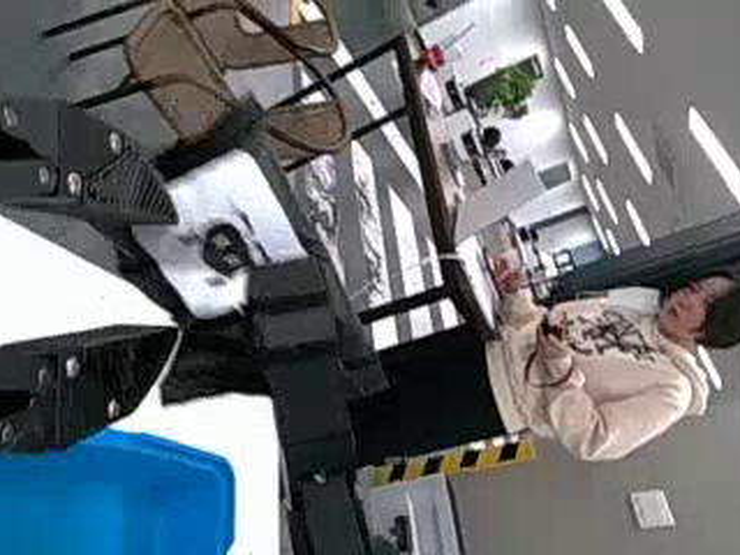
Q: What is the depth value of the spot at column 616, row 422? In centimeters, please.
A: ~127.7 cm
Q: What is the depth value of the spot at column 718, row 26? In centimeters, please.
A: ~378.4 cm
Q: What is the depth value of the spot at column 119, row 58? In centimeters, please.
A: ~181.5 cm
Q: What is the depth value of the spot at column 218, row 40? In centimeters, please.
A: ~170.3 cm
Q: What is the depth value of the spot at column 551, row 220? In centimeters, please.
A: ~1003.2 cm
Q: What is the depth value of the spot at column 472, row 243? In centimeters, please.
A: ~141.9 cm
